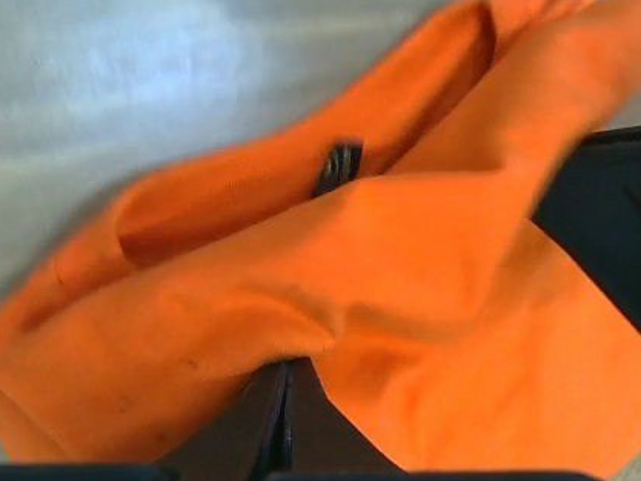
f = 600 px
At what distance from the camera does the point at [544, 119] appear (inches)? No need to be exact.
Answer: I'd estimate 6 inches.
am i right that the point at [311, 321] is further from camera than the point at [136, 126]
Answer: nope
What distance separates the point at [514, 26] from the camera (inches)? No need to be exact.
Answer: I'd say 8 inches.
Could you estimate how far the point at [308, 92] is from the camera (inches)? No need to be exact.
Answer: The camera is 7 inches from the point at [308, 92].
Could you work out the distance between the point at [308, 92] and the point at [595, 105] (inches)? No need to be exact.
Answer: It's about 3 inches.
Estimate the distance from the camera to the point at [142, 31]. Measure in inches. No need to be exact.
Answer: 6 inches from the camera.
